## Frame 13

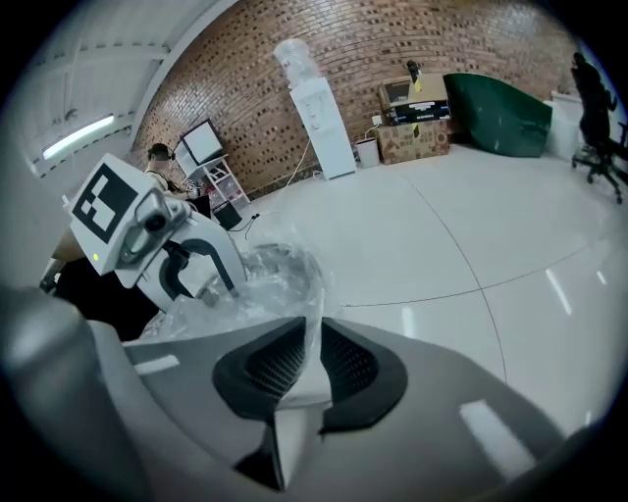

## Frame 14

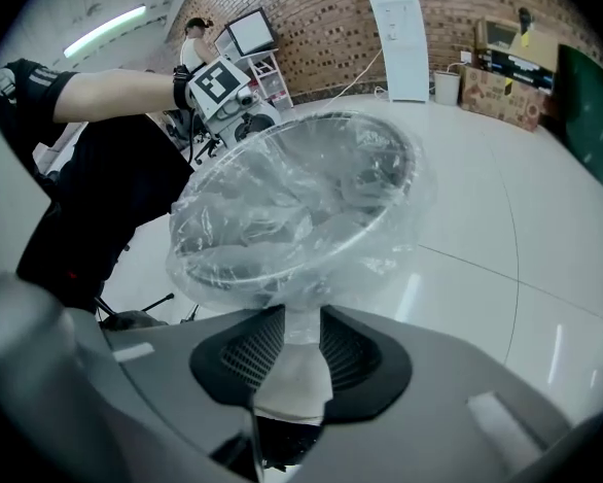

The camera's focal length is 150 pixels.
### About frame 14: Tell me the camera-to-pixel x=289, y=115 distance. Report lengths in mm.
About 1319 mm from the camera.

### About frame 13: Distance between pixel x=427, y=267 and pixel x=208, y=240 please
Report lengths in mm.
About 530 mm apart.

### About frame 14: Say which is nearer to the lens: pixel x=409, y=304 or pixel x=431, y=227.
Pixel x=409, y=304 is in front.

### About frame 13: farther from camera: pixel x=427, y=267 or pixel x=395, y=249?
Pixel x=395, y=249 lies farther out.

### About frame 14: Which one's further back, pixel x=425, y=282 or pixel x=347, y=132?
Pixel x=425, y=282 is farther.

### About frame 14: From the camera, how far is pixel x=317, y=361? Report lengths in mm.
The camera is 281 mm from pixel x=317, y=361.

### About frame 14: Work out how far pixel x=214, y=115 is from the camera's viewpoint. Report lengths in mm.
About 183 mm from the camera.

